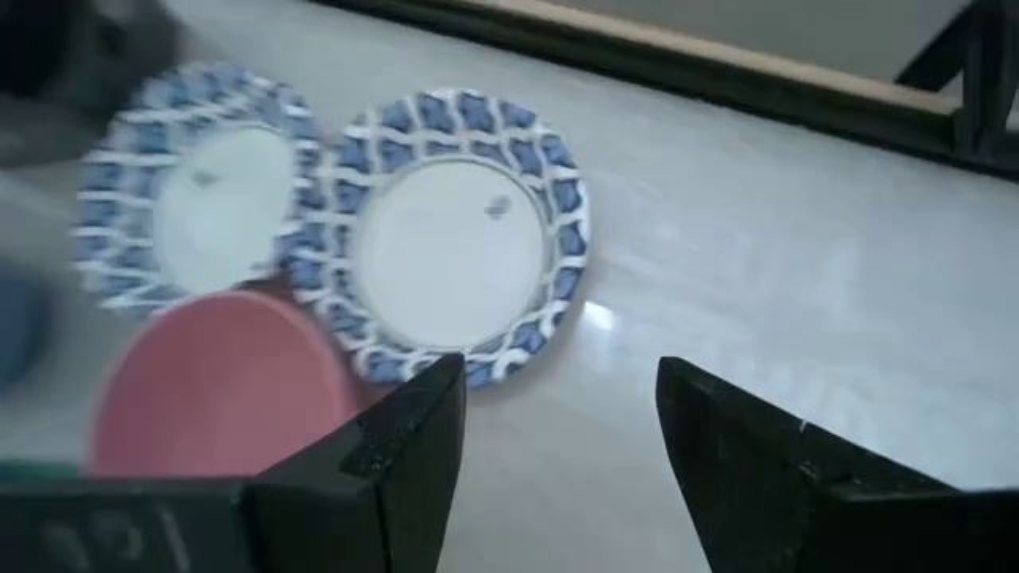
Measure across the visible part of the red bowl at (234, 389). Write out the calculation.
Actual size ~ 13.9 cm
Opposite edges: (110, 386), (353, 380)
Apparent size = sqrt((353 - 110)**2 + (386 - 380)**2) = 243 px
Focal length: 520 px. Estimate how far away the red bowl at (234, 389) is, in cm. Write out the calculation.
Distance = focal length * actual size / apparent size = 520 * 13.9 / 243 = 29.7 cm
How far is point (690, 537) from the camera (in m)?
0.294
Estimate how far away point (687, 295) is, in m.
0.328
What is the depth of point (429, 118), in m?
0.360
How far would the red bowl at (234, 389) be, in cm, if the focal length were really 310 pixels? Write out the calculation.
Distance = focal length * actual size / apparent size = 310 * 13.9 / 243 = 17.7 cm
